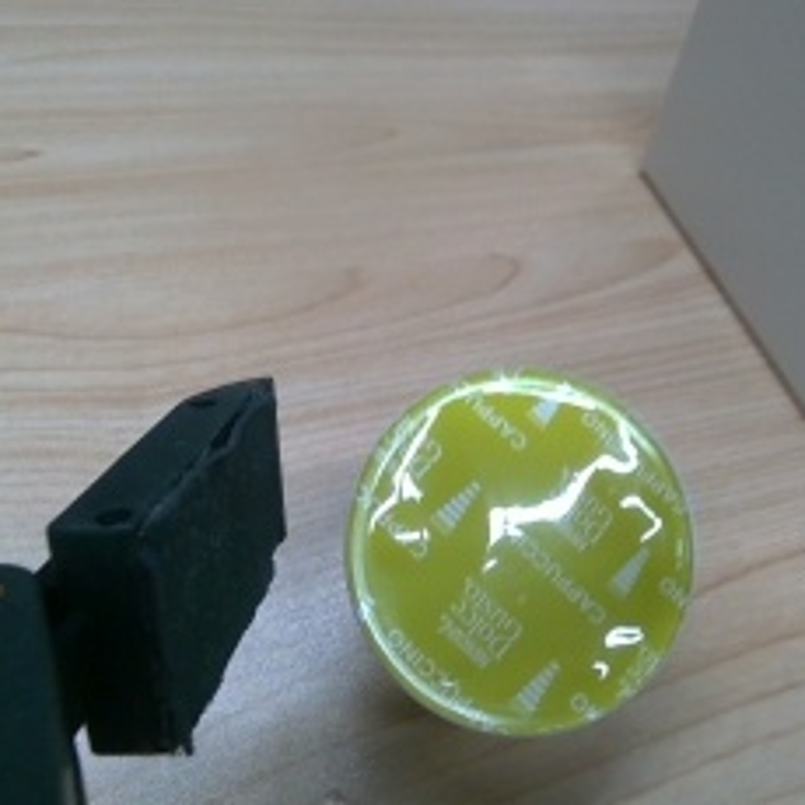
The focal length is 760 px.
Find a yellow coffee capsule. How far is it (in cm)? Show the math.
Location: (519, 544)
Endpoints: (519, 372), (519, 733)
Size in pixels = 733 - 372 = 361 px
Physical size: about 4.9 cm
Distance from the camera = focal length * physical size / size in pixels = 760 * 4.9 / 361 = 10.3 cm
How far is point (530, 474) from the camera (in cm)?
10.8
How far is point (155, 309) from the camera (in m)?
0.172
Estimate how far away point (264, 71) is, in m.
0.241
